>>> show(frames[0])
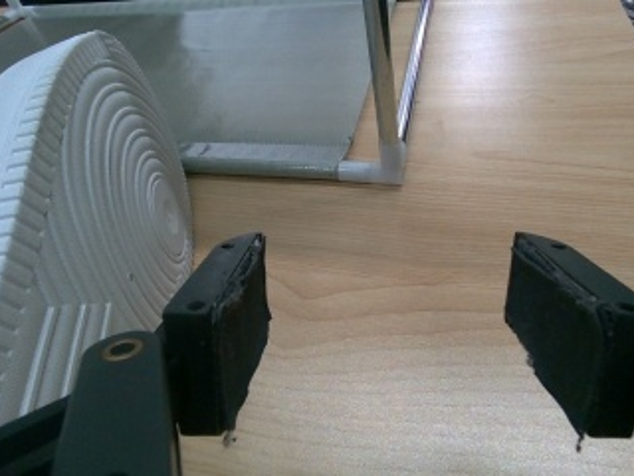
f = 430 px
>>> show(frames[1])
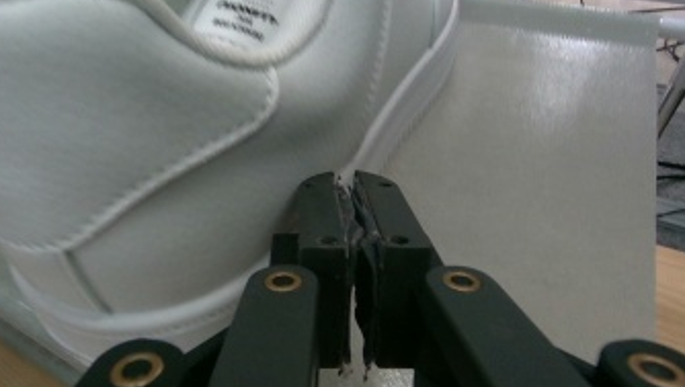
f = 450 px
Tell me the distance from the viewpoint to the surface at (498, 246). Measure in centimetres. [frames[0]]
19.8
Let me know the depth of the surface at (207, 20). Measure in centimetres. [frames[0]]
42.5
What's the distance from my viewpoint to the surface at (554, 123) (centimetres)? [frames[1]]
19.5
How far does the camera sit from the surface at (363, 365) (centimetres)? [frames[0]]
17.2
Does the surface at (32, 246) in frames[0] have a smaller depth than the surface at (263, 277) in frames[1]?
No.
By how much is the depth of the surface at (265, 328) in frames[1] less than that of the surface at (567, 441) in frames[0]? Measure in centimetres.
8.1
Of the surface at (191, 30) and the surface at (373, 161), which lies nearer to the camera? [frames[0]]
surface at (373, 161)
